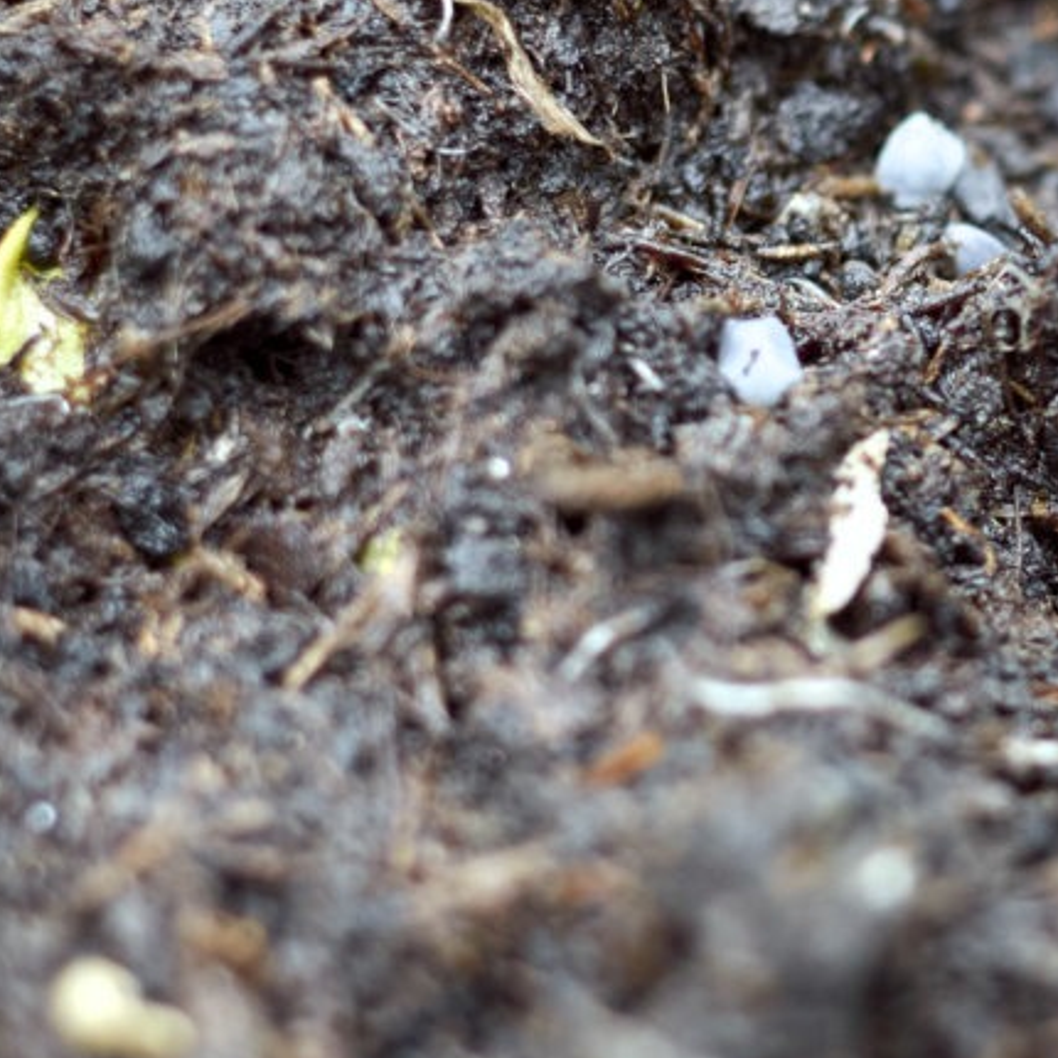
Judging by eye, the yellow curled leaf is seven inches from the camera.
The distance from the yellow curled leaf seen at <30, 321> to the white stick fragment seen at <852, 527> is two inches.
